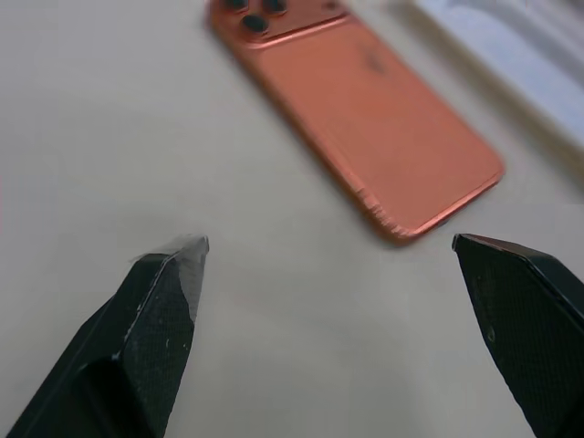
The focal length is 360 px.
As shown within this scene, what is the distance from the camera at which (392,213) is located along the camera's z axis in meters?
0.151

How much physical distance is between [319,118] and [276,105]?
0.075 feet

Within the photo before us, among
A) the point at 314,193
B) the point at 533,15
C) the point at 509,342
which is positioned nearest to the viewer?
the point at 509,342

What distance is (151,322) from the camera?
6.5cm

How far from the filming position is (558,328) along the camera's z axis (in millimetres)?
61

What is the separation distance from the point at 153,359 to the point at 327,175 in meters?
0.116

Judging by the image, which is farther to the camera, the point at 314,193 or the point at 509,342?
the point at 314,193

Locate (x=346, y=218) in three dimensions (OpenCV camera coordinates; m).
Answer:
(0.023, -0.001, 0.153)

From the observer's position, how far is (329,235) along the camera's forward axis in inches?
5.80

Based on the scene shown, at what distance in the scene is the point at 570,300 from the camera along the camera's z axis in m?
0.061

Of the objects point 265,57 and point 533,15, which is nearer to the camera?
point 265,57

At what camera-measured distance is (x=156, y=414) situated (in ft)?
0.213

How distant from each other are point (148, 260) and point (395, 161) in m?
0.126

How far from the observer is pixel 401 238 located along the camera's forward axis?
14.5 centimetres

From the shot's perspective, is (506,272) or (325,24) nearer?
(506,272)

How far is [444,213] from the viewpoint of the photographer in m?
0.155

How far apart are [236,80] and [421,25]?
0.136m

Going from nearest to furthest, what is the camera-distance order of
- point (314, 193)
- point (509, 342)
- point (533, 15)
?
point (509, 342) → point (314, 193) → point (533, 15)

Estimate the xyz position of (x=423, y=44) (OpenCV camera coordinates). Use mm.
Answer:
(84, -113, 227)

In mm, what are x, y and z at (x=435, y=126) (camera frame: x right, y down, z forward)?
(74, -50, 186)

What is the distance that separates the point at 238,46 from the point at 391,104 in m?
0.086

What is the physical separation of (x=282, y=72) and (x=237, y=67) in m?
0.027

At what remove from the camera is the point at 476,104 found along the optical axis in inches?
8.20
